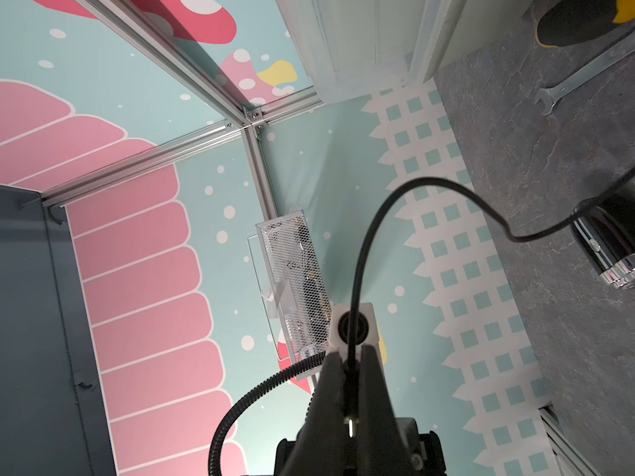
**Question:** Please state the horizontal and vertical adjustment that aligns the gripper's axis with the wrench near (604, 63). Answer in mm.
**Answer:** Right: 191 millimeters and up: 86 millimeters

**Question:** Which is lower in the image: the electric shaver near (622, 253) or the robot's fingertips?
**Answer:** The robot's fingertips

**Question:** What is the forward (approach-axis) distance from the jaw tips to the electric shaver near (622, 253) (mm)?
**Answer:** 121 millimeters

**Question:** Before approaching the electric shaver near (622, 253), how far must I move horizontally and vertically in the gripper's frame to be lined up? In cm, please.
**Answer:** Right: 20.9 centimeters and down: 3.5 centimeters

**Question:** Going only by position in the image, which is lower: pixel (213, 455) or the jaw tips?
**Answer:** Pixel (213, 455)

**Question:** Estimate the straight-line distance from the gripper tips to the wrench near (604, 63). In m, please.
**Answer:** 0.274 meters

